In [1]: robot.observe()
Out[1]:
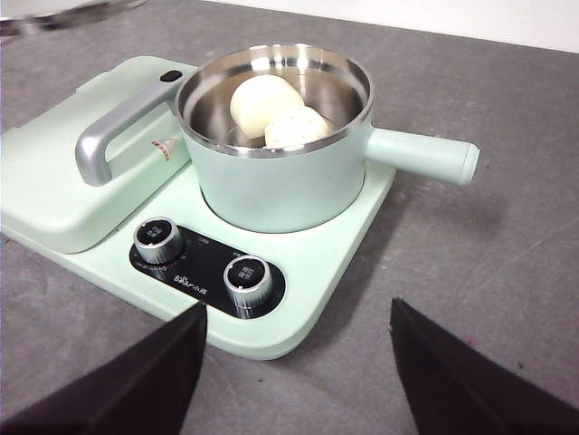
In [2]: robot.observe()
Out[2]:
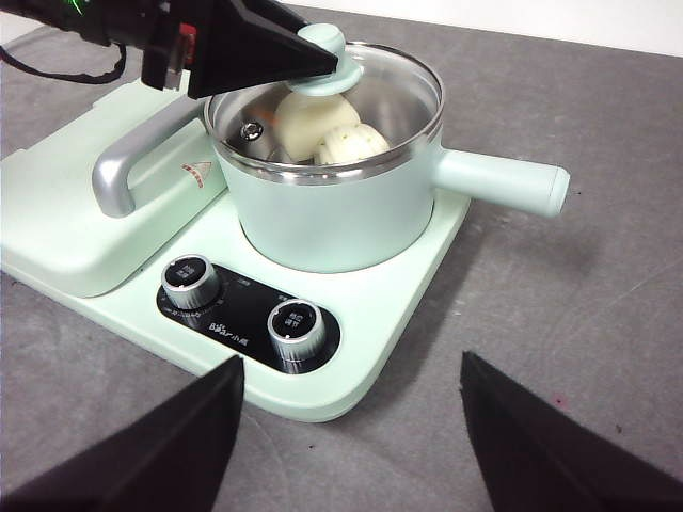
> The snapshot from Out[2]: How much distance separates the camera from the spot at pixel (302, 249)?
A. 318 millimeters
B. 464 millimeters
A
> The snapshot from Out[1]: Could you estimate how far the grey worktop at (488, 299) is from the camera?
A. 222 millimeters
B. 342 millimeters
B
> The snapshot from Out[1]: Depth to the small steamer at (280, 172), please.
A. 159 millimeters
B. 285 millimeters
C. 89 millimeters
B
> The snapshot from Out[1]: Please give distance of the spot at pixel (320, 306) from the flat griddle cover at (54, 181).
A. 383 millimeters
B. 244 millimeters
B
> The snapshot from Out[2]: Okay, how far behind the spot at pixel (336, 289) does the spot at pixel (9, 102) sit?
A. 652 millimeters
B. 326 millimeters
B
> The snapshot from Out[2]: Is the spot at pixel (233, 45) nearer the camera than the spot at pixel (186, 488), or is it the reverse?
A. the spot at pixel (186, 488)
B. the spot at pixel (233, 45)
A
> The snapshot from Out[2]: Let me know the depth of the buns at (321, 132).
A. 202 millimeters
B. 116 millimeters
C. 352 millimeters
C
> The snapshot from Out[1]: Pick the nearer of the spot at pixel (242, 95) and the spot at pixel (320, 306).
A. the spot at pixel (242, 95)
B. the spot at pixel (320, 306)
B
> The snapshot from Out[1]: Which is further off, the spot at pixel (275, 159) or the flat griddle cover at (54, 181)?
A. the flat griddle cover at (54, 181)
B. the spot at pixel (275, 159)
A
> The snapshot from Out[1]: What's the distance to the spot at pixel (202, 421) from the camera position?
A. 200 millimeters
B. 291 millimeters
B
